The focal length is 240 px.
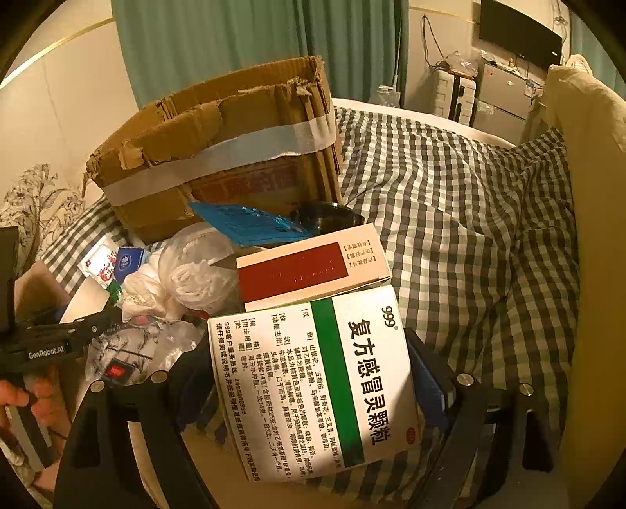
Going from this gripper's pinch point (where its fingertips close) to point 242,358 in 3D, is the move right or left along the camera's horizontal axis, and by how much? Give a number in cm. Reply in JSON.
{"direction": "left", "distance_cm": 2.8}

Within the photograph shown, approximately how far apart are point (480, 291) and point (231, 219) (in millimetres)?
225

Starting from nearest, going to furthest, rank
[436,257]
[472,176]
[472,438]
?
1. [472,438]
2. [436,257]
3. [472,176]

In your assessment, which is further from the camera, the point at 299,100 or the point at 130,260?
the point at 130,260

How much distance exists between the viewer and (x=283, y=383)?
8.0cm

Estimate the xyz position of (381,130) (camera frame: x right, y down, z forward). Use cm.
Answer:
(11.5, -22.2, 34.9)

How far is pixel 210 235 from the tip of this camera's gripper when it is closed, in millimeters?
96

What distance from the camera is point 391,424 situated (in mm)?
76

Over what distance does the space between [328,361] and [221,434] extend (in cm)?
13.4

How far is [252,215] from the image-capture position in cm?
18.4

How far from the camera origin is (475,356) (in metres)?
0.162

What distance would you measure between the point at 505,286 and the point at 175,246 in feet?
0.963

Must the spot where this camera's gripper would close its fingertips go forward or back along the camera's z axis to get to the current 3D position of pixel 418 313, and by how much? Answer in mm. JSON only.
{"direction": "forward", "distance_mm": 57}

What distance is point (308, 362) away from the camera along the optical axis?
0.277ft

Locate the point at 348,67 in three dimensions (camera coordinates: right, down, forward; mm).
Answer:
(305, -1666, 1543)

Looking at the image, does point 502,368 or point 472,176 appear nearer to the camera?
point 502,368

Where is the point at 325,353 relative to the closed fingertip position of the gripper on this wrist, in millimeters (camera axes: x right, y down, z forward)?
(4, -3, -43)

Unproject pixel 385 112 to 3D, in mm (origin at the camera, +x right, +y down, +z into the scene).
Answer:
(151, -311, 412)

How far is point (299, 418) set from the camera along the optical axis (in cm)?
7.5

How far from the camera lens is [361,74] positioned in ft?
5.133

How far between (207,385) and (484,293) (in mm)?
230

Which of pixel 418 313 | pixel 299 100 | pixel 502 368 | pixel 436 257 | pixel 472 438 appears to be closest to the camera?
pixel 472 438

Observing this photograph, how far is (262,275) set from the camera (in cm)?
10.7

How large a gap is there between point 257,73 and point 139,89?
81.0 cm

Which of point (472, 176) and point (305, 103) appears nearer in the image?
point (305, 103)

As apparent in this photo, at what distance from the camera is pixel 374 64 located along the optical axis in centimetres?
143.6

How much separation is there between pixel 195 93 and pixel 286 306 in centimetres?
40.1
